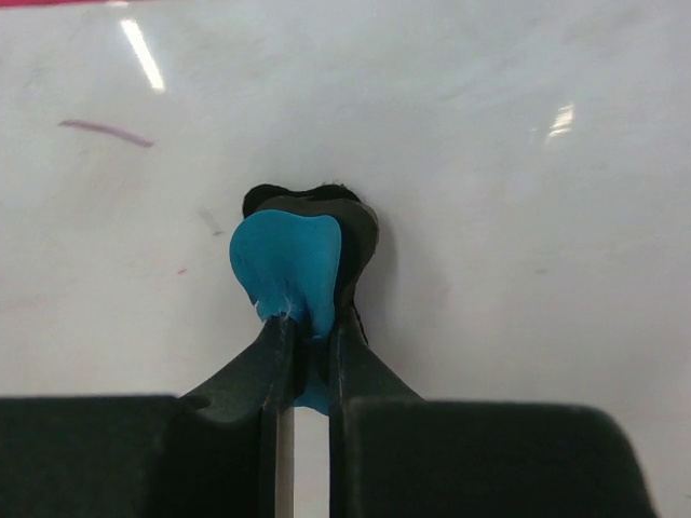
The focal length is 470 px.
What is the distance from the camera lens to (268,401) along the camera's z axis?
7.9 cm

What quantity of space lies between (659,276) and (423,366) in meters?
0.08

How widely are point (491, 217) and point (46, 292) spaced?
6.03 inches

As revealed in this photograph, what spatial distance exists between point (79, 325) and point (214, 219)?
68 millimetres

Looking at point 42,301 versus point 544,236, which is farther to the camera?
point 42,301

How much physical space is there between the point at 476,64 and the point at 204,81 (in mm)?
77

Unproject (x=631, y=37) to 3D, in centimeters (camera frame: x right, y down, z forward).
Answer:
(7.3, -5.7, 11.9)

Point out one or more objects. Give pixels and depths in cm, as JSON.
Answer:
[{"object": "blue eraser", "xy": [286, 264], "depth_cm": 11.6}, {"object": "whiteboard", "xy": [586, 216], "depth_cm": 13.6}]

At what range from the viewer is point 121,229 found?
14.9 centimetres

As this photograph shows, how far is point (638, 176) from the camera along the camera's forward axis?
0.13 m

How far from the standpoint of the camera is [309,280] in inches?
4.49

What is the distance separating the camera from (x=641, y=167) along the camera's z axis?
129 mm

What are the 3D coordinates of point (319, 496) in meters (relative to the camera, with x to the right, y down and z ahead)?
(-0.011, 0.100, 0.194)

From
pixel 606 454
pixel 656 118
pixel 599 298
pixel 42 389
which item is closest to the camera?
pixel 606 454

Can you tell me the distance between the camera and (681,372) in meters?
0.15

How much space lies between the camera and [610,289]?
0.472ft

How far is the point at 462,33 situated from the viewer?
0.402 ft

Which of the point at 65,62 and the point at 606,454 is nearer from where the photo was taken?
the point at 606,454
